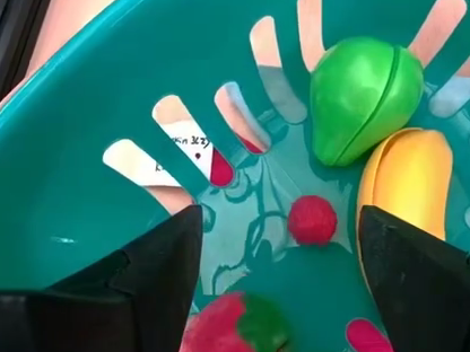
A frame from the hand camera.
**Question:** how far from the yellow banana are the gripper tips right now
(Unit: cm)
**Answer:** 6.7 cm.

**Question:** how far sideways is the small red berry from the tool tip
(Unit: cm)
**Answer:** Right 1.9 cm.

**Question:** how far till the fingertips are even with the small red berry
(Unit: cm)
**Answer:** 5.7 cm.

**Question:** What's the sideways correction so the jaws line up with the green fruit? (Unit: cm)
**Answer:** Right 3.9 cm.

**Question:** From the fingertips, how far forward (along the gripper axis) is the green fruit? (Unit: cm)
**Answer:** 6.1 cm.

